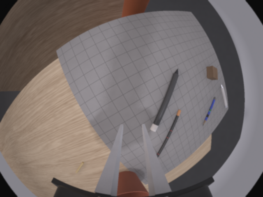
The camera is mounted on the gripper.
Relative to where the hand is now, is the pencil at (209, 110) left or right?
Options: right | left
right
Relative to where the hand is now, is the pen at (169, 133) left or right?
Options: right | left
right
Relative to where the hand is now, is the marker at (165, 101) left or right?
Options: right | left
right
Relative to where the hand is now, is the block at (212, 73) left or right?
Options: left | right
right
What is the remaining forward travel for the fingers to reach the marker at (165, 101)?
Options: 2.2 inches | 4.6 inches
2.2 inches
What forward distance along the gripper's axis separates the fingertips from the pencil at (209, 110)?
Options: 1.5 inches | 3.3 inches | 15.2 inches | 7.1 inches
3.3 inches
